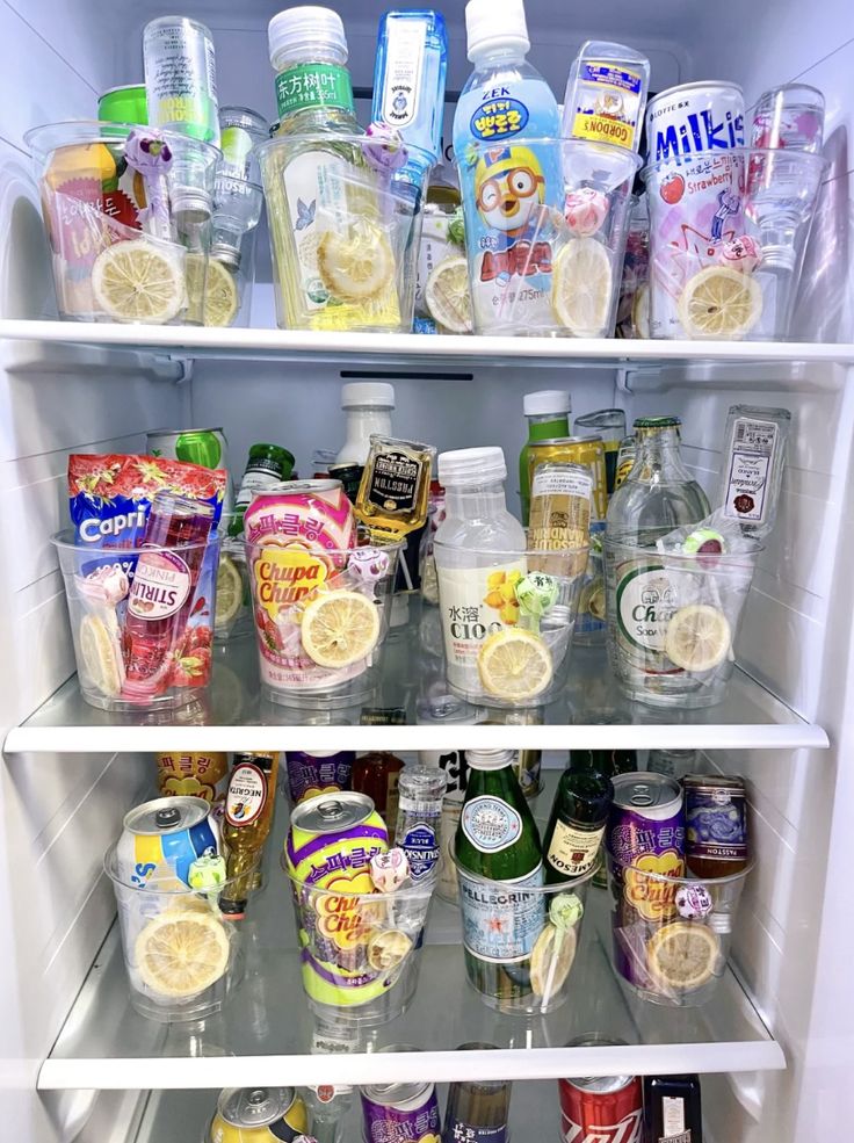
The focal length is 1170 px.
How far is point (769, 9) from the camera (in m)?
0.675
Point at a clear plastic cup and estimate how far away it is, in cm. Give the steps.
Position in the image: (125, 219)
Edge pixels: (91, 122), (165, 324)
Size in the image = √((165 − 91)² + (324 − 122)²) = 215 px
Physical size ≈ 10.6 cm
Distance = focal length × physical size ÷ size in the image = 1170 × 10.6 ÷ 215 = 57.7 cm
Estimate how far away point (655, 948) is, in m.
0.686
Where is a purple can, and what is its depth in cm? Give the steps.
Position in the image: (642, 858)
Edge pixels: (632, 983), (651, 774)
Size in the image = √((651 − 632)² + (983 − 774)²) = 210 px
Physical size ≈ 12.3 cm
Distance = focal length × physical size ÷ size in the image = 1170 × 12.3 ÷ 210 = 68.5 cm
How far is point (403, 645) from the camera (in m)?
0.746
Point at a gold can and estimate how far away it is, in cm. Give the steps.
Position in the image: (559, 518)
Edge pixels: (557, 574), (561, 462)
Size in the image = √((561 − 557)² + (574 − 462)²) = 112 px
Physical size ≈ 6.4 cm
Distance = focal length × physical size ÷ size in the image = 1170 × 6.4 ÷ 112 = 66.9 cm
